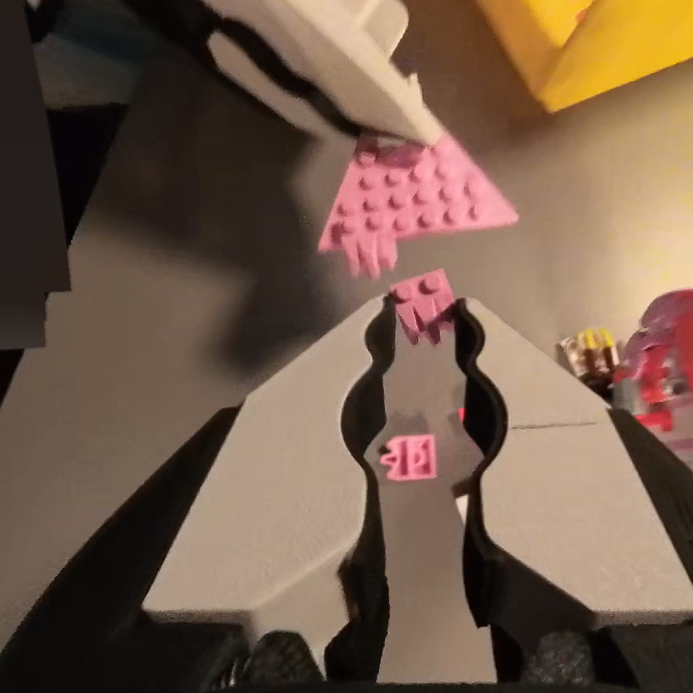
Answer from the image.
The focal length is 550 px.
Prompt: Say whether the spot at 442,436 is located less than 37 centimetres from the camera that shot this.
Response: Yes.

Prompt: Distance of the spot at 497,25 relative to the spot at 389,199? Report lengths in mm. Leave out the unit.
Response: 112

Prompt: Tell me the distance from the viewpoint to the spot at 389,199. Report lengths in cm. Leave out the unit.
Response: 17.0

